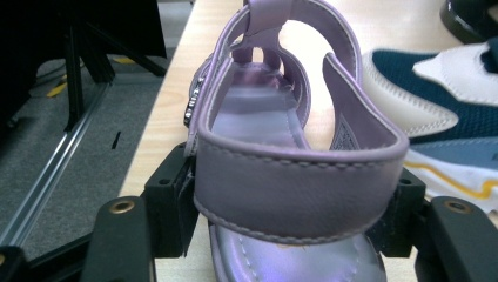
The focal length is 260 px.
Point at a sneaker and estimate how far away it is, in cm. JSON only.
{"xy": [432, 91], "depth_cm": 13.2}
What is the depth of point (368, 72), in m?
0.146
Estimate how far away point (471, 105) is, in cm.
12.3
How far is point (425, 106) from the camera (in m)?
0.129
